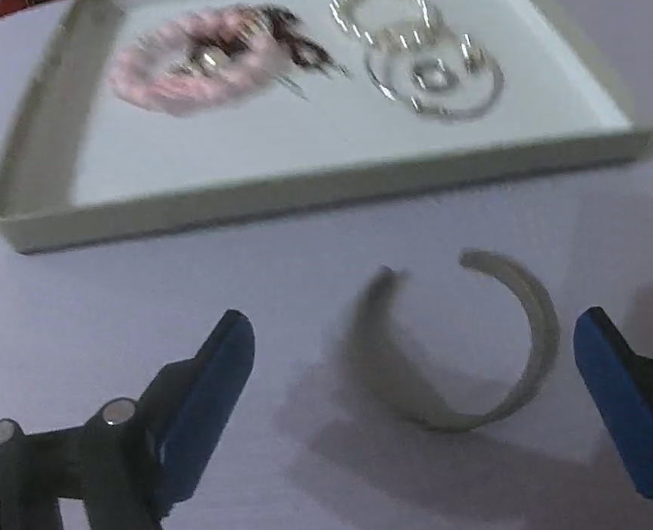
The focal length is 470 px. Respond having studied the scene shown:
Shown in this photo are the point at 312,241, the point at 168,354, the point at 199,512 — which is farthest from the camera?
the point at 312,241

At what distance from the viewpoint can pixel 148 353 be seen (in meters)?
0.155

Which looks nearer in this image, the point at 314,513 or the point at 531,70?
the point at 314,513

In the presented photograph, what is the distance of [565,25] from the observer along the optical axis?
0.725 ft

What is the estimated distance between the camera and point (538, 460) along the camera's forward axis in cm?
13.4

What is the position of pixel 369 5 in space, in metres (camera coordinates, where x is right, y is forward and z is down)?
(0.022, 0.256, -0.159)

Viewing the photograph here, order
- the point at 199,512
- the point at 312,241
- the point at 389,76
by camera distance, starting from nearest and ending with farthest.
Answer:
the point at 199,512
the point at 312,241
the point at 389,76

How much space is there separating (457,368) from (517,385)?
0.022 metres

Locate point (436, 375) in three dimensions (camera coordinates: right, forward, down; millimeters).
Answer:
(36, 150, 38)

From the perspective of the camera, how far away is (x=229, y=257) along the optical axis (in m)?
0.175

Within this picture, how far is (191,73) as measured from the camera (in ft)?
0.741

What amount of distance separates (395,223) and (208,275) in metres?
0.075

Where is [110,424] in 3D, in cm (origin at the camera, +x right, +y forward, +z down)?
(-4.0, 7.5, 3.0)

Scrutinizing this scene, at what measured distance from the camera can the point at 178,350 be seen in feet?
0.514

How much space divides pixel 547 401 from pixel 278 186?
12.1 cm

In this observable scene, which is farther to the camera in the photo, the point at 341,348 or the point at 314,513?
the point at 341,348

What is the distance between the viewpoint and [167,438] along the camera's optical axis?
0.074 metres

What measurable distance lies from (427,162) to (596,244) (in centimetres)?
8.3

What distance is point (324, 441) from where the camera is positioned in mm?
142

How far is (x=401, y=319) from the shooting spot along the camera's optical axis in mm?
161

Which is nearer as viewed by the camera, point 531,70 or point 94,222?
point 94,222

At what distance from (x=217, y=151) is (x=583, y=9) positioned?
288mm

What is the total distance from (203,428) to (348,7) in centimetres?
25.4
